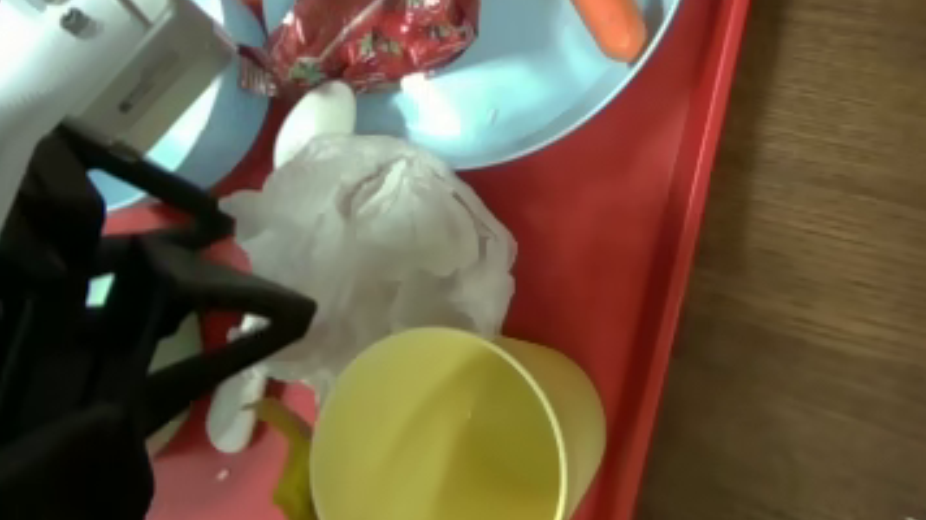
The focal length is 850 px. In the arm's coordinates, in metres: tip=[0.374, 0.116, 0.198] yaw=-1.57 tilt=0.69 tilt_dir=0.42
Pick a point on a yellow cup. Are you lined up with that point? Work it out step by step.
Yellow cup: pixel (459, 438)
Spot straight below the gripper: (732, 351)
Offset right in the picture ≈ -0.091 m
Offset up in the picture ≈ -0.030 m
Picture right, in the arm's axes = (cos(yaw), sin(yaw)) = (cos(-1.57), sin(-1.57)) = (0.001, -1.000)
Picture up, in the arm's axes = (-sin(yaw), cos(yaw)) = (1.000, 0.001)
Move = offset right × picture right + offset up × picture up = -0.091 × (0.001, -1.000) + (-0.030) × (1.000, 0.001) = (-0.030, 0.091) m
New position = tip + move = (0.374, 0.116) + (-0.030, 0.091) = (0.344, 0.207) m
Length of the move = √((-0.030)² + 0.091²) = 0.096 m
Lined up (within 0.02 m)? 0.096 ≥ 0.02, so no
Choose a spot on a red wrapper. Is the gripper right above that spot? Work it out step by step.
Red wrapper: pixel (378, 24)
Spot straight below the gripper: (732, 351)
Offset right in the picture ≈ -0.123 m
Offset up in the picture ≈ 0.119 m
Picture right, in the arm's axes = (cos(yaw), sin(yaw)) = (cos(-1.57), sin(-1.57)) = (0.001, -1.000)
Picture up, in the arm's axes = (-sin(yaw), cos(yaw)) = (1.000, 0.001)
Move = offset right × picture right + offset up × picture up = -0.123 × (0.001, -1.000) + 0.119 × (1.000, 0.001) = (0.119, 0.123) m
New position = tip + move = (0.374, 0.116) + (0.119, 0.123) = (0.493, 0.239) m
Length of the move = √(0.119² + 0.123²) = 0.171 m
Lined up (within 0.02 m)? 0.171 ≥ 0.02, so no
